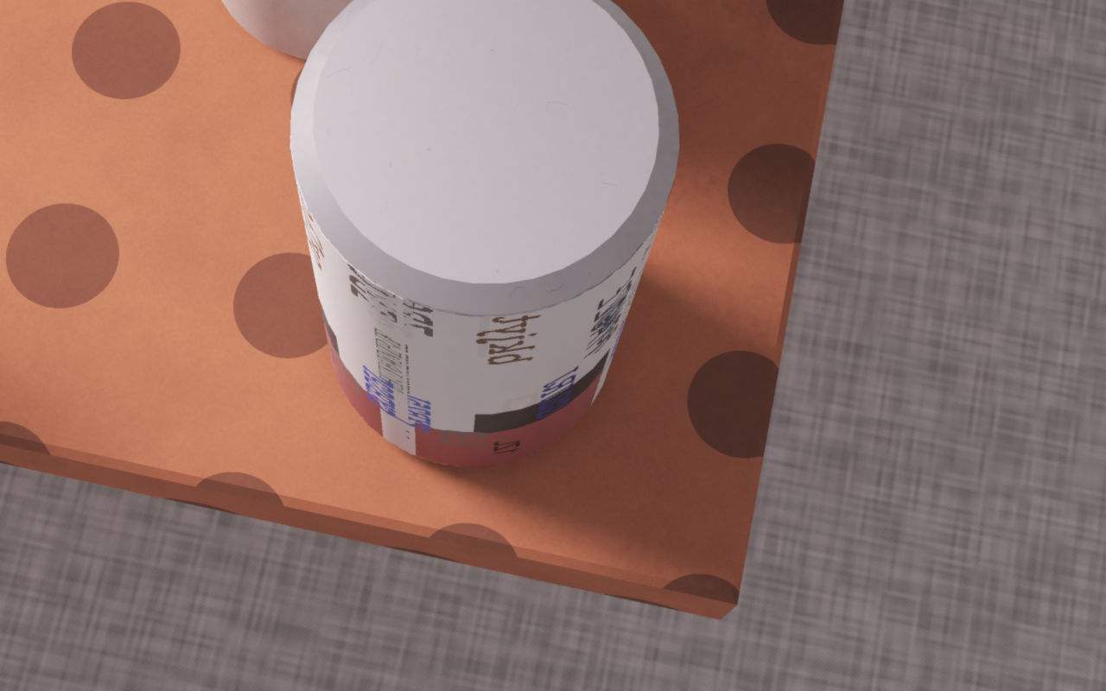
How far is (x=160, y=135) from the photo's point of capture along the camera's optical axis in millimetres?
421

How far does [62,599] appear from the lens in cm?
115.3

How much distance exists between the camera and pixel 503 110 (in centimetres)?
29.6

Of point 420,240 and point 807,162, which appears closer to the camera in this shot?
point 420,240

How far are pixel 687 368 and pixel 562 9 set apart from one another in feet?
0.430

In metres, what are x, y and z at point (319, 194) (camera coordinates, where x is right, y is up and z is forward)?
(-0.039, 0.025, 0.291)

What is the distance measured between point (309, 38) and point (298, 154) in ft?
0.425

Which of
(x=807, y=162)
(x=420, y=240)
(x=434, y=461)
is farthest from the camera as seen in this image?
(x=807, y=162)

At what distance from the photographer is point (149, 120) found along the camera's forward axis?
16.61 inches

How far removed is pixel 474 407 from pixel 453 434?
25mm

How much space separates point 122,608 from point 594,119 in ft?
3.047

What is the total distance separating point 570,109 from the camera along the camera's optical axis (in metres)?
0.297

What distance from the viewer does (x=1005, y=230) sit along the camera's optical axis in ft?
4.174

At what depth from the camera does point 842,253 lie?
125.9 centimetres

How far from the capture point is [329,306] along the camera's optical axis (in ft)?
1.109

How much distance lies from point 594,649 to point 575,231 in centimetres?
90.4

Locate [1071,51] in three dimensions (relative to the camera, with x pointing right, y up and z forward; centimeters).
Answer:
(38.7, 22.0, 131.7)

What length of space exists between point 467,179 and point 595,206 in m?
0.022

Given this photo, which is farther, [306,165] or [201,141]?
[201,141]

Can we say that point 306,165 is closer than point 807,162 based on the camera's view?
Yes

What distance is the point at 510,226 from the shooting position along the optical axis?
29.0 cm

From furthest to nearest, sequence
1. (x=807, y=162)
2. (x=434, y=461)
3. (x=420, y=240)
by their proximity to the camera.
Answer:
(x=807, y=162) → (x=434, y=461) → (x=420, y=240)

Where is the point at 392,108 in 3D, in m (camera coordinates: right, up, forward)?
(-0.027, 0.040, 0.295)
